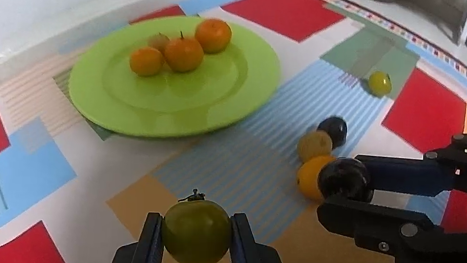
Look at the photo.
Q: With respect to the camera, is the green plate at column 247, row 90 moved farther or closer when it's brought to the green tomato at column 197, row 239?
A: closer
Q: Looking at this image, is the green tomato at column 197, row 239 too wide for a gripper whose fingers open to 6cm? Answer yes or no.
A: no
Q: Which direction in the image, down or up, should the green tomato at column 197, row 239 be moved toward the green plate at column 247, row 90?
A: up
